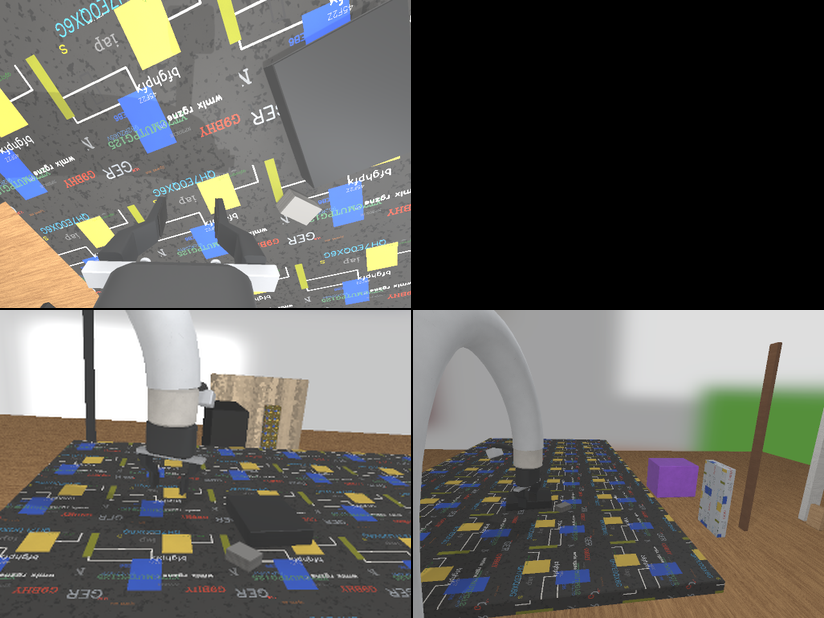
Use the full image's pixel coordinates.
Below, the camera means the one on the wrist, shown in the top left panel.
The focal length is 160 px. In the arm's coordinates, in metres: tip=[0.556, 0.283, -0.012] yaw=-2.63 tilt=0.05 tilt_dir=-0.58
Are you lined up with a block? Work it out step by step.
Block: pixel (298, 207)
Spot straight below the gripper: (196, 171)
Error right in the picture ≈ 0.120 m
Error up in the picture ≈ -0.033 m
Picture right, in the arm's axes = (cos(yaw), sin(yaw)) = (cos(-2.63), sin(-2.63)) = (-0.872, -0.490)
Picture up, in the arm's axes = (-sin(yaw), cos(yaw)) = (0.490, -0.872)
Move = error right × picture right + error up × picture up = 0.120 × (-0.872, -0.490) + (-0.033) × (0.490, -0.872) = (-0.121, -0.030) m
Target = tip + move = (0.556, 0.283) + (-0.121, -0.030) = (0.435, 0.253) m
Length of the move = √((-0.121)² + (-0.030)²) = 0.125 m
Lined up (within 0.02 m)? 0.125 ≥ 0.02, so no
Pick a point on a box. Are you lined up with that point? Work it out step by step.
Box: pixel (348, 95)
Spot straight below the gripper: (196, 171)
Error right in the picture ≈ 0.128 m
Error up in the picture ≈ 0.091 m
Picture right, in the arm's axes = (cos(yaw), sin(yaw)) = (cos(-2.63), sin(-2.63)) = (-0.872, -0.490)
Picture up, in the arm's axes = (-sin(yaw), cos(yaw)) = (0.490, -0.872)
Move = error right × picture right + error up × picture up = 0.128 × (-0.872, -0.490) + 0.091 × (0.490, -0.872) = (-0.067, -0.142) m
Target = tip + move = (0.556, 0.283) + (-0.067, -0.142) = (0.489, 0.141) m
Length of the move = √((-0.067)² + (-0.142)²) = 0.157 m
Lined up (within 0.02 m)? 0.157 ≥ 0.02, so no
